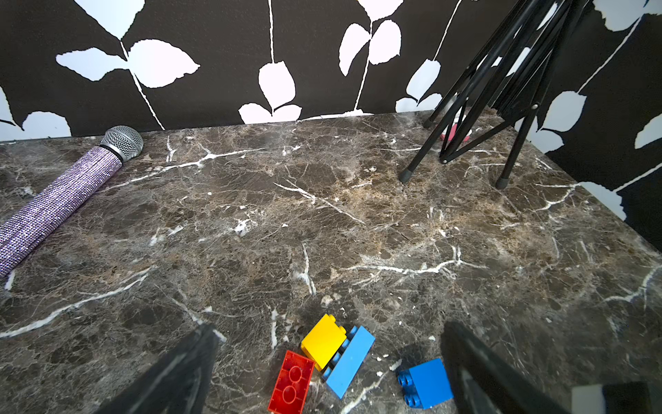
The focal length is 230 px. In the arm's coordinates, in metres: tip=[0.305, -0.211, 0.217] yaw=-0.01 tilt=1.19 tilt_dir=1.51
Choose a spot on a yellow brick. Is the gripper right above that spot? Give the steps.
Yellow brick: at (322, 341)
Going straight down, the gripper lands at: (302, 382)
Offset right in the picture ≈ 0.019 m
Offset up in the picture ≈ 0.031 m
Picture right, in the arm's axes = (cos(yaw), sin(yaw)) = (cos(-0.01), sin(-0.01)) = (1.000, -0.010)
Picture up, in the arm's axes = (-sin(yaw), cos(yaw)) = (0.010, 1.000)
Move = offset right · picture right + offset up · picture up = 0.019 · (1.000, -0.010) + 0.031 · (0.010, 1.000) = (0.019, 0.031) m
New position = tip + move = (0.305, -0.211) + (0.019, 0.031) = (0.324, -0.180) m
Distance to move = √(0.019² + 0.031²) = 0.036 m
Lined up (within 0.02 m)? 0.036 ≥ 0.02, so no
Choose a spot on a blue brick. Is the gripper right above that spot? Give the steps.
Blue brick: at (345, 363)
Going straight down, the gripper lands at: (302, 382)
Offset right in the picture ≈ 0.042 m
Offset up in the picture ≈ 0.013 m
Picture right, in the arm's axes = (cos(yaw), sin(yaw)) = (cos(-0.01), sin(-0.01)) = (1.000, -0.010)
Picture up, in the arm's axes = (-sin(yaw), cos(yaw)) = (0.010, 1.000)
Move = offset right · picture right + offset up · picture up = 0.042 · (1.000, -0.010) + 0.013 · (0.010, 1.000) = (0.042, 0.013) m
New position = tip + move = (0.305, -0.211) + (0.042, 0.013) = (0.347, -0.198) m
Distance to move = √(0.042² + 0.013²) = 0.044 m
Lined up (within 0.02 m)? 0.044 ≥ 0.02, so no
